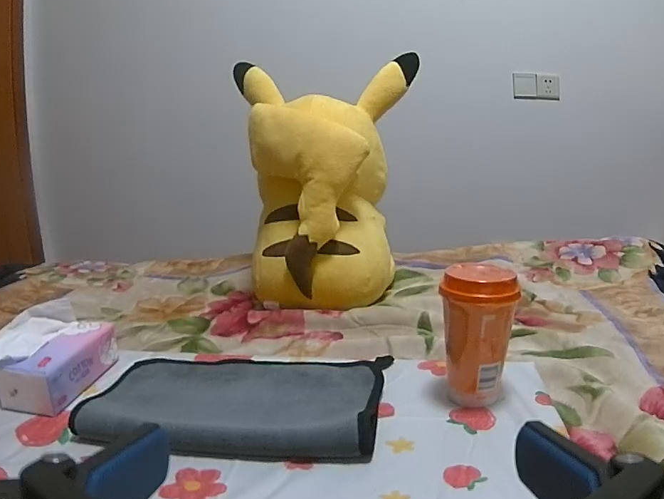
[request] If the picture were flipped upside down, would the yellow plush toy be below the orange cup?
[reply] yes
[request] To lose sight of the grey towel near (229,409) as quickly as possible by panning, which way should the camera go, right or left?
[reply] right
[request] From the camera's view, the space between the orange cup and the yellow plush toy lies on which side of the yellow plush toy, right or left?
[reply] right
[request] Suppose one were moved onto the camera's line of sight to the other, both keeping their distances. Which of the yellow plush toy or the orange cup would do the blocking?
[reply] the orange cup
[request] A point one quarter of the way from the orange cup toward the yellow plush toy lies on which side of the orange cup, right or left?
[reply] left
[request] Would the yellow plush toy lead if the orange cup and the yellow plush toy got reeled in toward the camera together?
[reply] no
